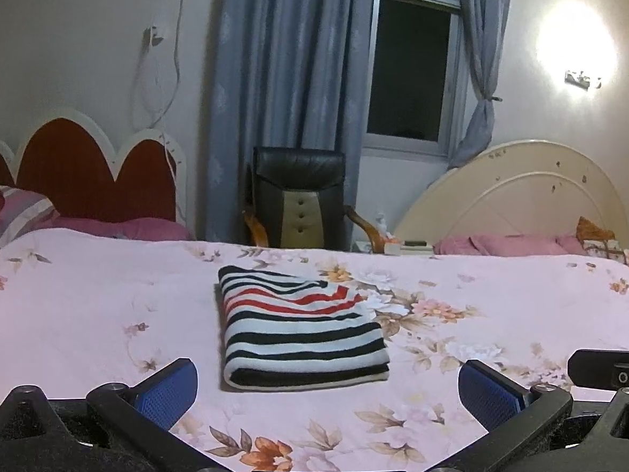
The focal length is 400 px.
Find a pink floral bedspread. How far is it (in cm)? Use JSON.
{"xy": [66, 313], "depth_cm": 53.6}
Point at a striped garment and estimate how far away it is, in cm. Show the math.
Pixel: (295, 332)
Edge pixels: (225, 329), (375, 322)
Apparent span = sqrt((375 - 225)**2 + (329 - 322)**2) = 150 px
True span ~ 20.2 cm
Depth = focal length * true span / apparent span = 400 * 20.2 / 150 = 53.9 cm
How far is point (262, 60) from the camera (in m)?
1.725
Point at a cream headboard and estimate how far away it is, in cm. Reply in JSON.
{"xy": [520, 187], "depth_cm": 222.6}
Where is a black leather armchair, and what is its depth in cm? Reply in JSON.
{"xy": [295, 209], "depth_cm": 183.4}
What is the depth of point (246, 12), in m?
1.622
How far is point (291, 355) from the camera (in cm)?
48.7
